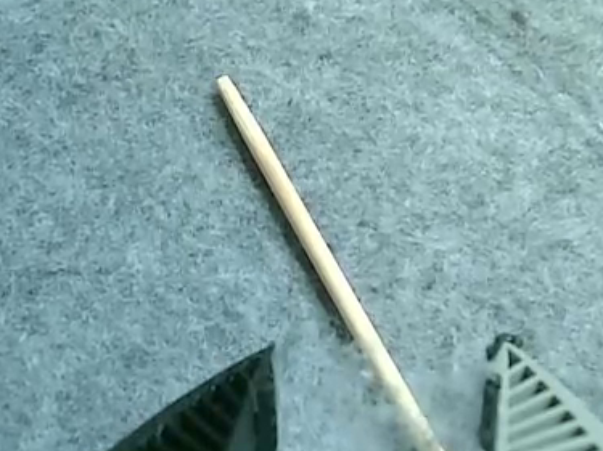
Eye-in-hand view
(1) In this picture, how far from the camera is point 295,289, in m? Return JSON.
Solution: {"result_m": 0.188}
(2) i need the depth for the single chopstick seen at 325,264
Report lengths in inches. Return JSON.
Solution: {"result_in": 7.4}
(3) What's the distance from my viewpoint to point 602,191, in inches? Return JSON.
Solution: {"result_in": 7.8}
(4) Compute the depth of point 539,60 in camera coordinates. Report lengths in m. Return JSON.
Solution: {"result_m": 0.211}
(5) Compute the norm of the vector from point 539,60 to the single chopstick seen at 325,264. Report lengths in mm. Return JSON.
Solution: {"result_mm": 87}
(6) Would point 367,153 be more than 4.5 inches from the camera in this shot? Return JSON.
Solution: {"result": true}
